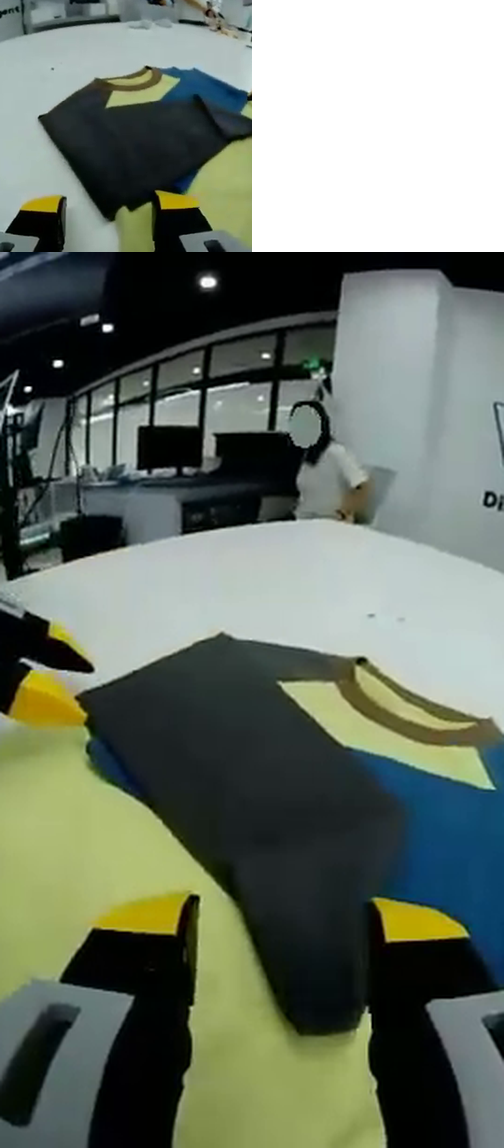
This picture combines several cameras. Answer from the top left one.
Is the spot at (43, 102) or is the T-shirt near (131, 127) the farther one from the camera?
The spot at (43, 102) is more distant.
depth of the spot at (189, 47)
57cm from the camera.
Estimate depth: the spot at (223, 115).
About 24cm.
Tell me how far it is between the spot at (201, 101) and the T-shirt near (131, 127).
It comes to 13cm.
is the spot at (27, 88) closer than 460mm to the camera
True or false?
True
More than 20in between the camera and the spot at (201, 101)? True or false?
False
